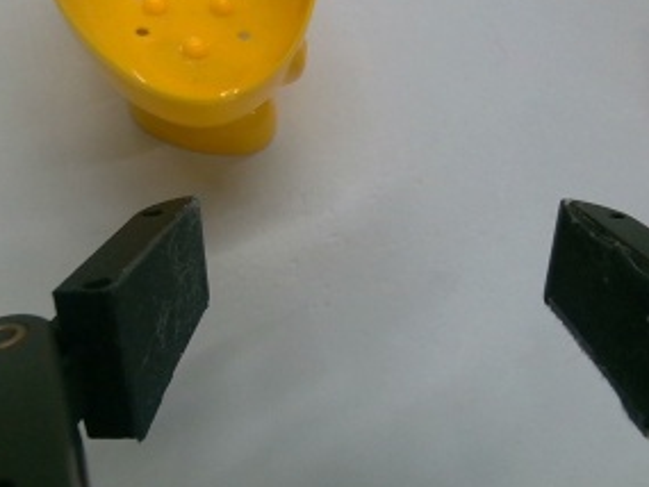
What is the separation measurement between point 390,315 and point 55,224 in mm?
106

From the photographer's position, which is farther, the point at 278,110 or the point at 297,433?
the point at 278,110

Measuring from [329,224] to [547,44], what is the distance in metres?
0.156

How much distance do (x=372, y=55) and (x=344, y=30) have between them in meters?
0.017

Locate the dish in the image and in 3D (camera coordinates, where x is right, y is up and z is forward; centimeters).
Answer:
(194,46), at (-4.1, 6.2, 15.7)

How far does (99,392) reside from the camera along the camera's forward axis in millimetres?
77

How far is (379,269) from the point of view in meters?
0.166

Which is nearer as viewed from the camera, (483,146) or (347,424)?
(347,424)

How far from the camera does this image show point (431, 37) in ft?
0.721

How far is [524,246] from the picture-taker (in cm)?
18.2

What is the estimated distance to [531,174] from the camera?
198 mm

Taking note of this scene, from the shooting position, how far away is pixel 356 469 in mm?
138

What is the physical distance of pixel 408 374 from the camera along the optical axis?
0.153 m

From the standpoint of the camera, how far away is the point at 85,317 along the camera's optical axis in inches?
2.87

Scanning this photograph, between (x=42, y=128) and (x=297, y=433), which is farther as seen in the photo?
(x=42, y=128)

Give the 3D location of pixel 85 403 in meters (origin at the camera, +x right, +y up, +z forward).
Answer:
(-0.036, -0.025, 0.077)

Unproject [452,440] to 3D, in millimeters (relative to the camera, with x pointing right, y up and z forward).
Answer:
(39, -59, 147)

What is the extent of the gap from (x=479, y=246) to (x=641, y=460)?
0.287 feet
